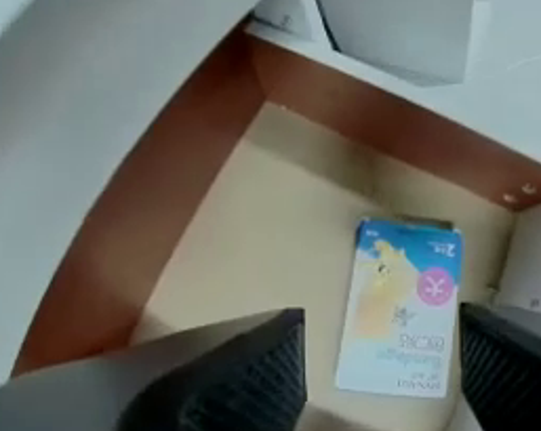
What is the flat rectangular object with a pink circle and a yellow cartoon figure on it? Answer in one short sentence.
It is a small printed packet or box.

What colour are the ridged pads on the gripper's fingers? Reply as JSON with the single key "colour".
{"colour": "black"}

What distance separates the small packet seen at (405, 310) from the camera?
23.3 centimeters

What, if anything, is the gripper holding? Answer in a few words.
Nothing

